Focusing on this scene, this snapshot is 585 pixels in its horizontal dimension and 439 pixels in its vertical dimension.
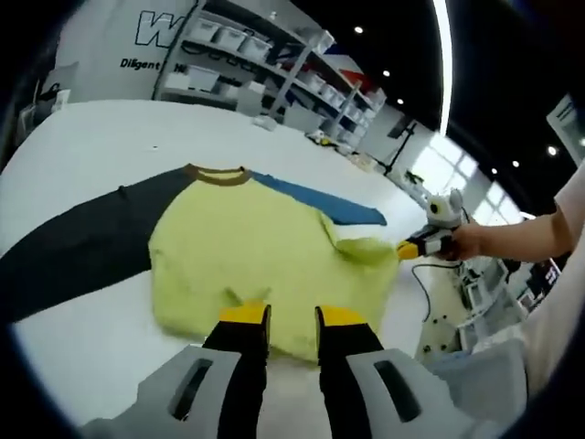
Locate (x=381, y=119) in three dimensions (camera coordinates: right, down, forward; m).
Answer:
(2.645, -3.093, 5.035)

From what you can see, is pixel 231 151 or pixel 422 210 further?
pixel 422 210

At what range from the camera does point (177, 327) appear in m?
0.120

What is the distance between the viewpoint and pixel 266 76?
2.378 metres

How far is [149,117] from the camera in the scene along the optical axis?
0.420m

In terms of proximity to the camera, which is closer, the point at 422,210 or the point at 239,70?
the point at 422,210

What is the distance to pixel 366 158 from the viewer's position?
1.698 meters

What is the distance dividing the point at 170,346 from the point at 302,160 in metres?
0.689

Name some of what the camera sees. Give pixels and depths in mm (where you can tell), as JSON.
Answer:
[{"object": "blue sleeve", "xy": [320, 199], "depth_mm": 465}, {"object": "brown collar", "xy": [218, 175], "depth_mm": 337}, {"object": "long-sleeved garment", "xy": [247, 256], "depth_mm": 224}, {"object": "dark grey sleeve", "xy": [82, 247]}, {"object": "white table", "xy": [91, 137]}]

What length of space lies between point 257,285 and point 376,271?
0.197 metres

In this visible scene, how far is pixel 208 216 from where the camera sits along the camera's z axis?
0.243 metres

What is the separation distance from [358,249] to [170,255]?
26.7cm

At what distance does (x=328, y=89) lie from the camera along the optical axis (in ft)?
8.709

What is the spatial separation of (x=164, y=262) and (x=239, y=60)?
115.06 inches

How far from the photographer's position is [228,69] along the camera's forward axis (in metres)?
1.951

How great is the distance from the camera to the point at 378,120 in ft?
16.645

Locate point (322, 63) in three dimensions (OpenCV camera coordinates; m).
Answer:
(0.402, -2.418, 2.286)

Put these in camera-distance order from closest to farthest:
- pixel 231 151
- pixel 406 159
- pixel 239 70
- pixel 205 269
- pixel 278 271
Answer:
pixel 205 269 → pixel 278 271 → pixel 231 151 → pixel 239 70 → pixel 406 159
